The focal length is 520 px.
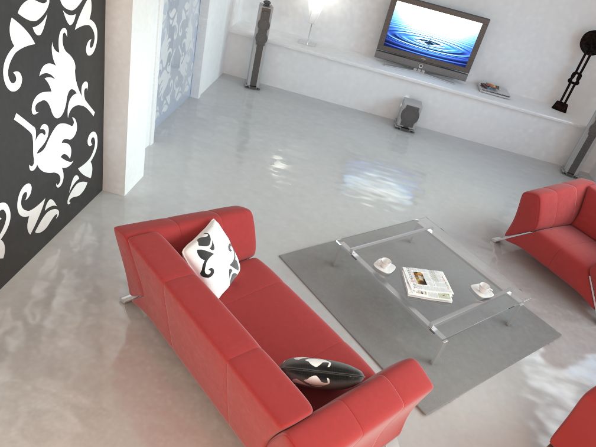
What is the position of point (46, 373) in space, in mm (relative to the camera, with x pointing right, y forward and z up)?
(-1422, 2969, -850)

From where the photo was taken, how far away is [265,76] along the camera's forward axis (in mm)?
7594

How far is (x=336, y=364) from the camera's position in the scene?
99.9 inches

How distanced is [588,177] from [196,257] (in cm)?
646

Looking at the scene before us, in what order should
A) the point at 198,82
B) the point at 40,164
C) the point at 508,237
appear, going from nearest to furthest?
the point at 40,164
the point at 508,237
the point at 198,82

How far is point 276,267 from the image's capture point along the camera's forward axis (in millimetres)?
4204

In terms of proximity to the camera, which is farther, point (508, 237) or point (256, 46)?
point (256, 46)

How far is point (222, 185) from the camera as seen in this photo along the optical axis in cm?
507

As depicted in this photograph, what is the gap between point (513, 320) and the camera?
4.22 metres

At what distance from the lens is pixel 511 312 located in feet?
14.4

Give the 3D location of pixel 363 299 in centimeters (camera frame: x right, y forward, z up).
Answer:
(51, 411, -59)

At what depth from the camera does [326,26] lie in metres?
7.67

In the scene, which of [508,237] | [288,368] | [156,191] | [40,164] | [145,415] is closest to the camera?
[288,368]

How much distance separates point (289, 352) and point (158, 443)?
0.84 m

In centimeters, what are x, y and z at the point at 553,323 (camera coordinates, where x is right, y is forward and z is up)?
(214, 440, -84)

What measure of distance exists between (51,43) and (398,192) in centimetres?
373

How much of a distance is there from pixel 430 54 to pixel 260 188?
3.78 meters

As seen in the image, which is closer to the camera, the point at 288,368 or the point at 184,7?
the point at 288,368

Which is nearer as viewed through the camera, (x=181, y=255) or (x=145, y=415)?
(x=145, y=415)

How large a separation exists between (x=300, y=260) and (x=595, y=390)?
89.0 inches

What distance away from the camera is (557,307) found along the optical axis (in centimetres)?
461

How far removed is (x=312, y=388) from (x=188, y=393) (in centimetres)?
77

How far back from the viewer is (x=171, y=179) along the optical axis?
495 centimetres
